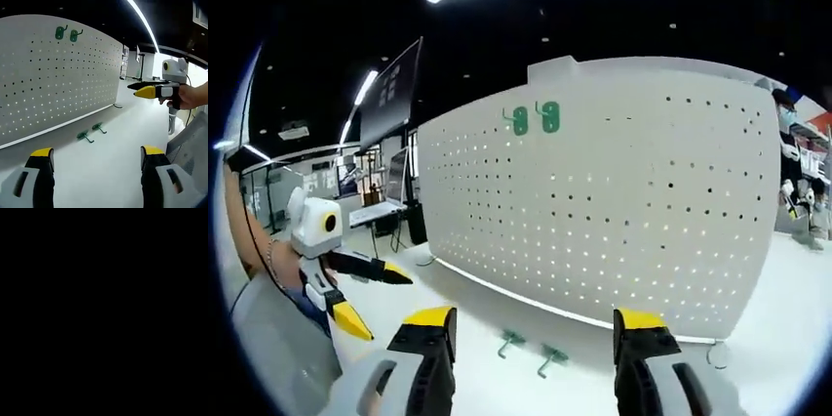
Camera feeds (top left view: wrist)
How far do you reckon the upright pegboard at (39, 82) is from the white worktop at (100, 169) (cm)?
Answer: approx 27.3 cm
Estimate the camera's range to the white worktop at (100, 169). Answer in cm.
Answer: The camera is 17.8 cm from the white worktop at (100, 169).
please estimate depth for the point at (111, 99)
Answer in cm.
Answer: That's 53.5 cm.
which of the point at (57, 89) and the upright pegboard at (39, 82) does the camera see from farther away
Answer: The more distant is the point at (57, 89).
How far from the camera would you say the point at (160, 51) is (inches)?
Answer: It's roughly 155.6 in from the lens.
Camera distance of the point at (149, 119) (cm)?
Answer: Maybe 43.9 cm.
